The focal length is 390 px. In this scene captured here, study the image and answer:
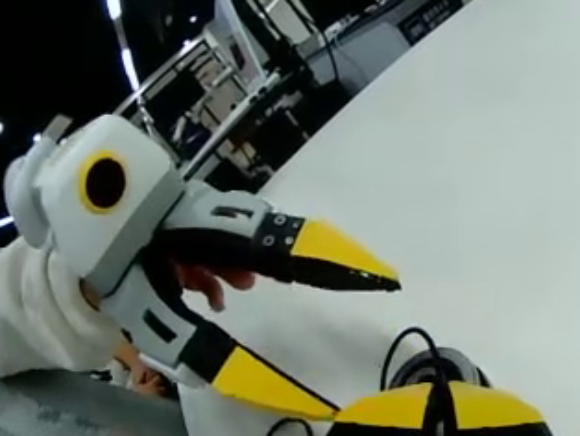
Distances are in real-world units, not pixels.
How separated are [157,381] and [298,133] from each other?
2.679 metres

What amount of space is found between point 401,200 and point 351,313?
10.2 cm

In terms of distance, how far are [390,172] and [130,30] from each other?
4.580 meters

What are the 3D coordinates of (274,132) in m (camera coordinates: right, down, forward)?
(-0.158, -0.735, 3.387)

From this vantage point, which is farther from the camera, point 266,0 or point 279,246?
point 266,0

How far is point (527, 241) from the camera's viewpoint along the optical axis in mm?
170

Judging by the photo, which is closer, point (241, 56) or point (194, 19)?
point (241, 56)

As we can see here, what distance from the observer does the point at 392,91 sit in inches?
21.38

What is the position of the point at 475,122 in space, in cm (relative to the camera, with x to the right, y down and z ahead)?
(15.4, -8.2, 29.8)

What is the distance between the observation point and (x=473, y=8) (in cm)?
65.1

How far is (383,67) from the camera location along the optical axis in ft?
7.055

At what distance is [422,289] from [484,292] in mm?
41

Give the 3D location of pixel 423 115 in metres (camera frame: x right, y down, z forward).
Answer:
(0.138, -0.110, 0.387)

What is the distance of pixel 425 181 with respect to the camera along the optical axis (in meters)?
0.286

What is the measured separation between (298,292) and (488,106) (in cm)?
22.8

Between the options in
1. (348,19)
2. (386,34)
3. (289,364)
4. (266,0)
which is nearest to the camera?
(289,364)

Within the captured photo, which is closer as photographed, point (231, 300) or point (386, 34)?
point (231, 300)

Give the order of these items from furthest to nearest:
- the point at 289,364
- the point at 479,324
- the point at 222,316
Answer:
1. the point at 222,316
2. the point at 289,364
3. the point at 479,324

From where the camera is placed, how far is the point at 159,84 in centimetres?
473.2

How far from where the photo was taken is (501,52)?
14.76 inches

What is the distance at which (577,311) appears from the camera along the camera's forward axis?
0.123 metres

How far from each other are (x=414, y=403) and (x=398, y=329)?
0.385ft

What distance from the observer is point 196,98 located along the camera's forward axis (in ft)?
12.142
